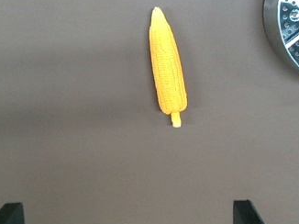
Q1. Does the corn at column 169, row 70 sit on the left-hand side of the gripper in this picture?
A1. no

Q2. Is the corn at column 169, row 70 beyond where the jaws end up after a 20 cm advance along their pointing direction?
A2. yes

